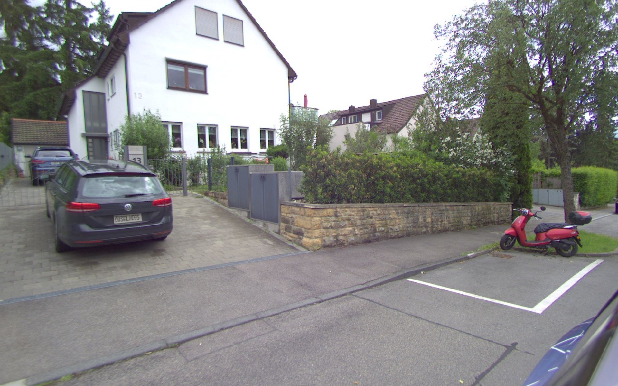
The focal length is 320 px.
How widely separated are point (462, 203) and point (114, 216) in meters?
10.5

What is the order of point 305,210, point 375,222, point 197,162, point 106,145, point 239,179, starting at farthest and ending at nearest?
point 106,145 → point 197,162 → point 239,179 → point 375,222 → point 305,210

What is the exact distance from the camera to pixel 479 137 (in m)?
14.7

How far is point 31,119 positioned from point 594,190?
1789 inches

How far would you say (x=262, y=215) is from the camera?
8.29 meters

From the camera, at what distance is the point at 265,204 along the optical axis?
8.24 metres

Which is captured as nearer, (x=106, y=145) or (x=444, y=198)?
(x=444, y=198)

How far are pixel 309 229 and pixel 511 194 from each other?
40.6ft

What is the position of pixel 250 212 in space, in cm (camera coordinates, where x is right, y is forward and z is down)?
(-148, 878, 61)

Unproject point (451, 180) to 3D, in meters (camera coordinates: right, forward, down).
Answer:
(5.11, 11.10, -0.31)

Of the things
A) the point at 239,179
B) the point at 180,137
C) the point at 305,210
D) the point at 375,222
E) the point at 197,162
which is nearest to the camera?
the point at 305,210

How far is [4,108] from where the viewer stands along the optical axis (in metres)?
28.7

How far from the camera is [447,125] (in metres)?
17.5

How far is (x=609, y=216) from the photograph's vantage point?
1918cm

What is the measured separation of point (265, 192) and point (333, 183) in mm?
1855

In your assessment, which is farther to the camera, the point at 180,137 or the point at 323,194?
the point at 180,137

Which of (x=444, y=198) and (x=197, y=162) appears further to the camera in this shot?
(x=197, y=162)

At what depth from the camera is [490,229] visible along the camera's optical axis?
1170cm

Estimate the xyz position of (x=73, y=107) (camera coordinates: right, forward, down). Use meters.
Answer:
(-14.20, 19.66, -4.81)

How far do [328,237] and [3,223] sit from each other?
7036mm

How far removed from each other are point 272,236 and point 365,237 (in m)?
2.27

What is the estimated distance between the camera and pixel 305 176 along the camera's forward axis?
25.1ft

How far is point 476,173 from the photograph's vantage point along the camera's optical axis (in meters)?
12.2
